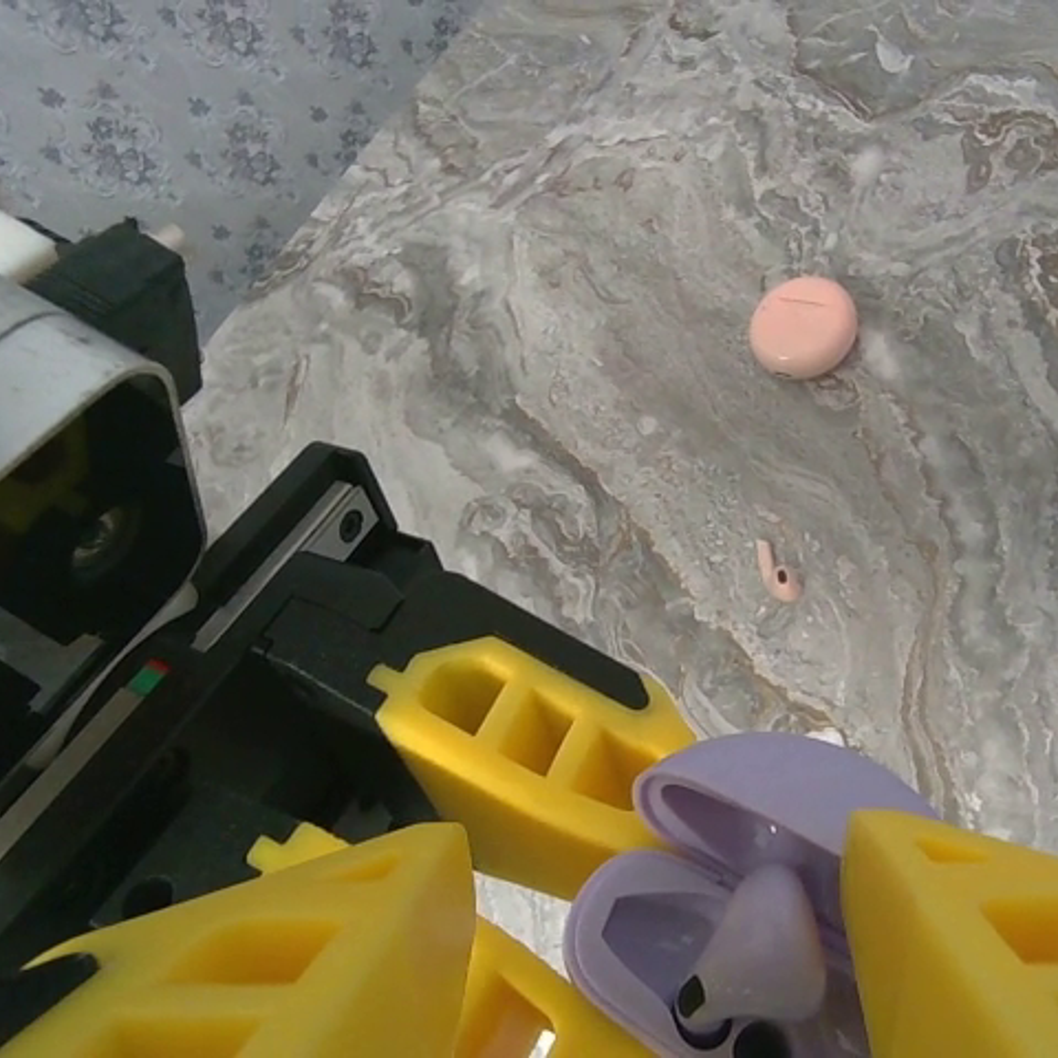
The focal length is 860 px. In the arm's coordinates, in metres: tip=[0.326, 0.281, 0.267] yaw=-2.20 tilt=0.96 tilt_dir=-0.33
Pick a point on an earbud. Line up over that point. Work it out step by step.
Earbud: at (759, 968)
Spot straight below the gripper: (711, 868)
Offset right in the image ≈ 0.006 m
Offset up in the image ≈ -0.012 m
Image right, in the arm's axes = (cos(yaw), sin(yaw)) = (cos(-2.20), sin(-2.20)) = (-0.589, -0.808)
Image up, in the arm's axes = (-sin(yaw), cos(yaw)) = (0.808, -0.589)
Move = offset right × image right + offset up × image up = 0.006 × (-0.589, -0.808) + (-0.012) × (0.808, -0.589) = (-0.013, 0.002) m
New position = tip + move = (0.326, 0.281) + (-0.013, 0.002) = (0.313, 0.283) m
Distance to move = √((-0.013)² + 0.002²) = 0.013 m
Already lined up (within 0.02 m)? 0.013 < 0.02, so yes
